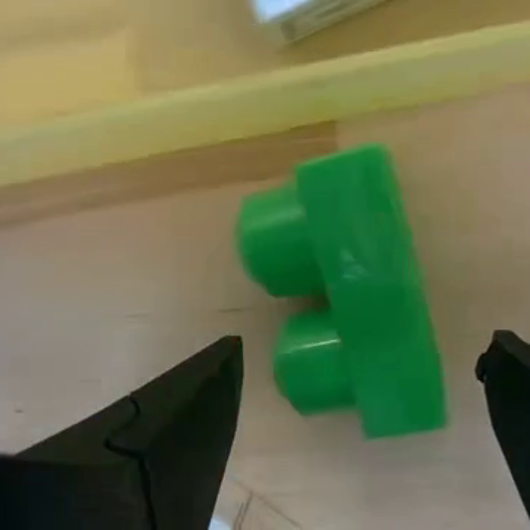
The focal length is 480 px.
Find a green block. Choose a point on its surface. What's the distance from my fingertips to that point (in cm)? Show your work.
Where the fingertips would meet: pixel (362, 353), depth ≈ 11.0 cm
Green block: pixel (324, 234), depth ≈ 9.5 cm
Ahead = object depth - fingertip depth = 9.5 - 11.0 = -1.5 cm
Right of the fingertips ≈ -0.9 cm
Down from the fingertips ≈ -2.6 cm
Total distance = √(ahead² + right² + down²) = √((-1.5)² + (-0.9)² + (-2.6)²) = 3.1 cm
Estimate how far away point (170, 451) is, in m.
0.067
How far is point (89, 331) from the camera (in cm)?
14.0
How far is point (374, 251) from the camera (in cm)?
9.4
